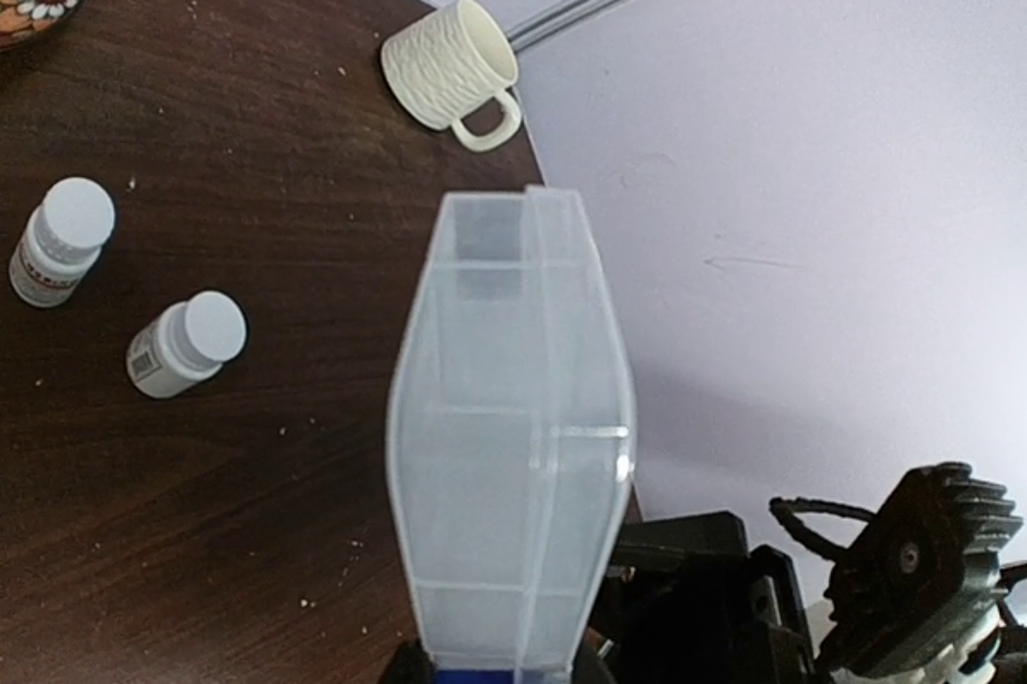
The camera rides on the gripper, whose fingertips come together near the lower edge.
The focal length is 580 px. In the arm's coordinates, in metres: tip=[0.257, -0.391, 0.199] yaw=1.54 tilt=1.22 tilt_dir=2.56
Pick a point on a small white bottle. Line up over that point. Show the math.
Small white bottle: pixel (71, 224)
Going straight down, the gripper lands at: (118, 626)
Error right in the picture ≈ -0.078 m
Error up in the picture ≈ 0.125 m
Picture right, in the arm's axes = (cos(yaw), sin(yaw)) = (cos(1.54), sin(1.54)) = (0.031, 1.000)
Picture up, in the arm's axes = (-sin(yaw), cos(yaw)) = (-1.000, 0.031)
Move = error right * picture right + error up * picture up = -0.078 * (0.031, 1.000) + 0.125 * (-1.000, 0.031) = (-0.127, -0.074) m
New position = tip + move = (0.257, -0.391) + (-0.127, -0.074) = (0.130, -0.465) m
Distance to move = sqrt((-0.127)^2 + (-0.074)^2) = 0.147 m
Lined up before the move (within 0.02 m)? 0.147 >= 0.02, so no
